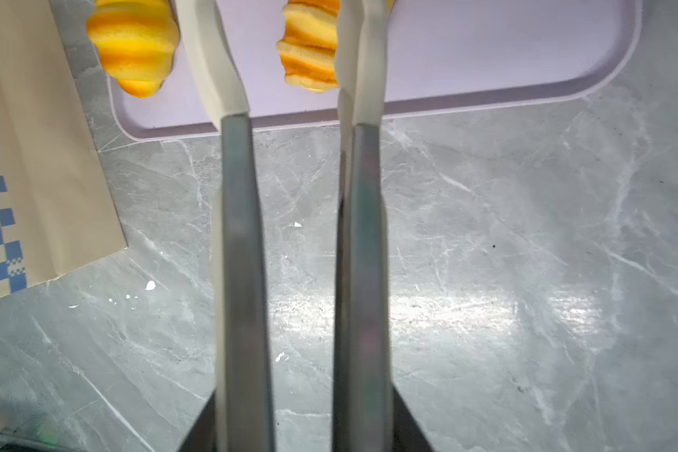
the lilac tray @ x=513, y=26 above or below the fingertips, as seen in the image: Above.
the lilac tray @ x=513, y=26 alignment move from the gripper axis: Right: 129 millimetres / up: 67 millimetres.
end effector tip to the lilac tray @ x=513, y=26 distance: 226 millimetres.
